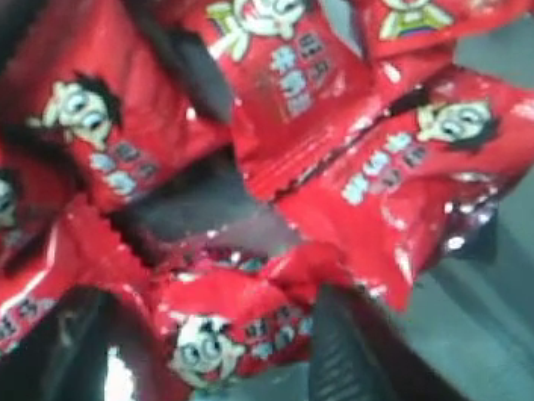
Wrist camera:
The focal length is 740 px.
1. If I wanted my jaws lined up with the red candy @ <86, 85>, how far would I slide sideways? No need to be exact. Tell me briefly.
Probably 2 centimetres to the left.
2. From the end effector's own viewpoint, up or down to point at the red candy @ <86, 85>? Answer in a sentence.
It's up.
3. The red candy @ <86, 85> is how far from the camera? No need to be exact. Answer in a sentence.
The depth is 11 centimetres.
